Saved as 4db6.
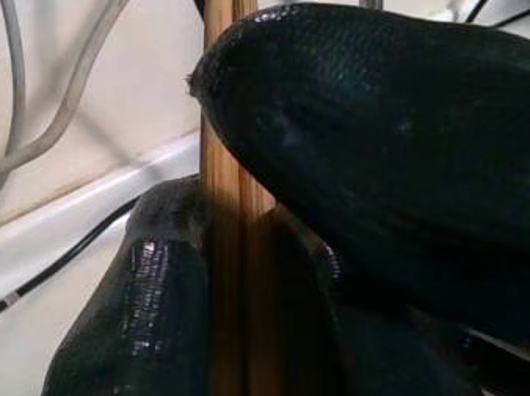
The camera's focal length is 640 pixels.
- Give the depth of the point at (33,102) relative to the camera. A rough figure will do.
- 15 inches
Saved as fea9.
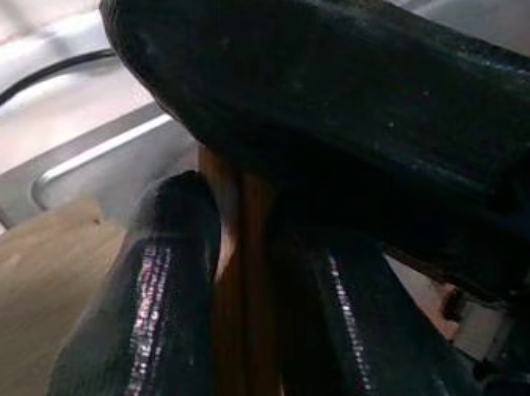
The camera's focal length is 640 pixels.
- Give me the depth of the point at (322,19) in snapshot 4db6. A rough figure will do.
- 3 inches
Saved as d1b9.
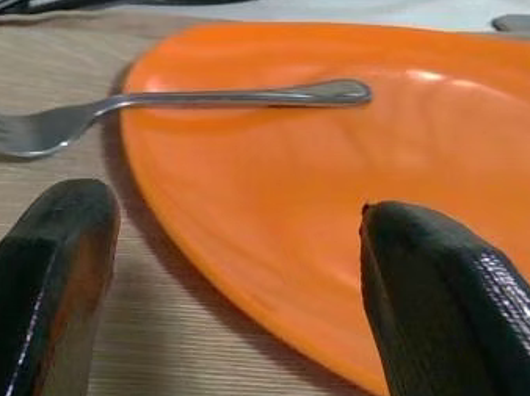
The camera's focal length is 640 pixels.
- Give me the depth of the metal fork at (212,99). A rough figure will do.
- 10 inches
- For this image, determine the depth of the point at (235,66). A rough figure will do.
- 11 inches
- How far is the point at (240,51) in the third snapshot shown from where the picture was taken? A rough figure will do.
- 11 inches
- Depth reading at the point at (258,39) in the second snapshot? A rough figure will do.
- 3 inches
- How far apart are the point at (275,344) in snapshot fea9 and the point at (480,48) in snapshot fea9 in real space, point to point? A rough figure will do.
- 2 inches
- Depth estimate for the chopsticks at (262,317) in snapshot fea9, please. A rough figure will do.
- 4 inches
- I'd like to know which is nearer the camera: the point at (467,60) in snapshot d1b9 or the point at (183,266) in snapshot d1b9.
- the point at (183,266) in snapshot d1b9
